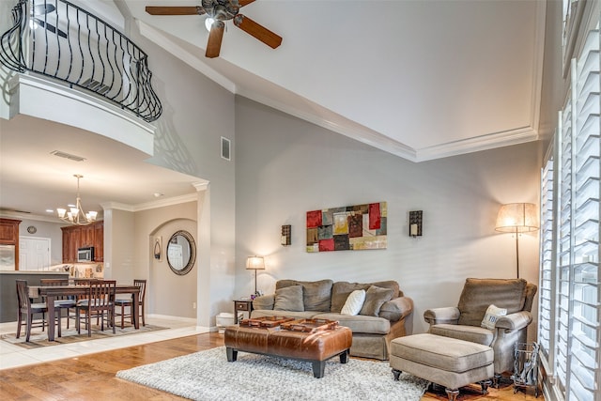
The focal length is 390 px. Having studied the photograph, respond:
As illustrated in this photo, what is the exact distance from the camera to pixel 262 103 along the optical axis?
7.41m

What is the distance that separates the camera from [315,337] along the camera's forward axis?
3.85m

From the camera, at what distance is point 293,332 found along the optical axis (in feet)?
13.3

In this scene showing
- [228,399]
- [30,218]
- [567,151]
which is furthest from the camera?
[30,218]

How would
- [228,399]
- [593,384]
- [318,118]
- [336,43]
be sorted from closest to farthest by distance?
[593,384], [228,399], [336,43], [318,118]

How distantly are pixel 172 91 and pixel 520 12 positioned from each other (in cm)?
512

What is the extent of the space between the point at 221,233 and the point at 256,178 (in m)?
1.21

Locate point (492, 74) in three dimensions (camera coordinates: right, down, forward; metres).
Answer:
(1.80, -1.18, 3.68)

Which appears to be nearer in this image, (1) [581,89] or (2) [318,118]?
(1) [581,89]

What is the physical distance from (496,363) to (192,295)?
6.11 metres

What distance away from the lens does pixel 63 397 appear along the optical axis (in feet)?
11.2

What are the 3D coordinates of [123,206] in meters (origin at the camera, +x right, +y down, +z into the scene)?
(-4.05, 0.13, 9.00)

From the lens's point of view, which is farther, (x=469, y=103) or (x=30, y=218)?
(x=30, y=218)

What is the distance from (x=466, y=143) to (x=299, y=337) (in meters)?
3.19

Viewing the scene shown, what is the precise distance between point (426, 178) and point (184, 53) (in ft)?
14.7

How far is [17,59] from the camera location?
13.1 ft

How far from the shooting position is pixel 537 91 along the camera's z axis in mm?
3752

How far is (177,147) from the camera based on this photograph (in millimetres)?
6402

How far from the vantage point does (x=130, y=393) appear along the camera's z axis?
3.54 m

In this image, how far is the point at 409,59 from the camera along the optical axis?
12.0ft

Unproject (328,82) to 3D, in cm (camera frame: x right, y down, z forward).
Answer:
(30, -129, 430)

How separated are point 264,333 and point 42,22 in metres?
4.32

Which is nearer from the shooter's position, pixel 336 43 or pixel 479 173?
pixel 336 43
